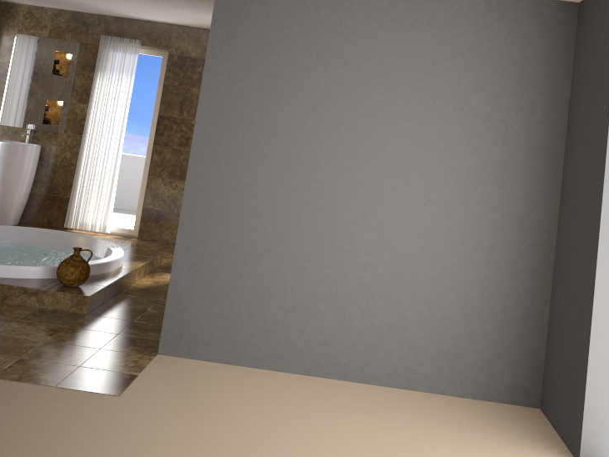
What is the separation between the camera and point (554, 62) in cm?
439

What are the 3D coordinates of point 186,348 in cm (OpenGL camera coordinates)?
(-71, -69, -474)

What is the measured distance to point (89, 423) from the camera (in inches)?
145

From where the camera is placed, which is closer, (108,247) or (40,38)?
(108,247)

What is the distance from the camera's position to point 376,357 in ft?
15.3

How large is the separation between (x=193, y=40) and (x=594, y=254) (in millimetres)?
5771

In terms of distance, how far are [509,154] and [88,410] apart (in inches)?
107

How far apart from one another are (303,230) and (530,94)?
1.66 m

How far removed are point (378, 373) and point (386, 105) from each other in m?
1.61

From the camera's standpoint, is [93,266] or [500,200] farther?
[93,266]

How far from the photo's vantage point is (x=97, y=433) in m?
3.60

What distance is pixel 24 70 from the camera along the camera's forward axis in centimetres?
845

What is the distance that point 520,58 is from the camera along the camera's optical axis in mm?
4399

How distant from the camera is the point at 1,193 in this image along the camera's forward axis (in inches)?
324

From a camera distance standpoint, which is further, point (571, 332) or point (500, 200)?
point (500, 200)

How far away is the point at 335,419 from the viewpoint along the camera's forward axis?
408 centimetres

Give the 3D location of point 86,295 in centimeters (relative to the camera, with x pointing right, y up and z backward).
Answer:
(-151, -44, -539)

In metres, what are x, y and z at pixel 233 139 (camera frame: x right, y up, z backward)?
(-0.45, 0.55, -4.57)

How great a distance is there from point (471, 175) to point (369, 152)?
657 mm

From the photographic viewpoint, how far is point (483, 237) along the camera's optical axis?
4.55m

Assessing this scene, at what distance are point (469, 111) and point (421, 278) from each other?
3.51ft

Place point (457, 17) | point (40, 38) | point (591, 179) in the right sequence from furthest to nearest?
point (40, 38) → point (457, 17) → point (591, 179)

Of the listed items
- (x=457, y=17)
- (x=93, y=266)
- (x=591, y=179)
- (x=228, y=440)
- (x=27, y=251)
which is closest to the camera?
(x=228, y=440)
